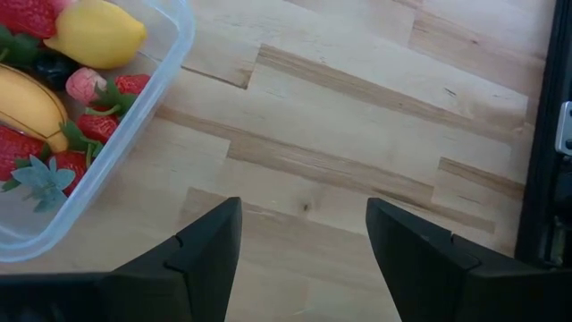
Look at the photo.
Using the gripper's own axes, the move from the fingertips to the banana near <32, 110> is 170mm left, 22mm up and 85mm forward.
Relative to the jaws and in their own frame, the fruit near <100, 37> is 131mm left, 65mm up and 108mm forward.
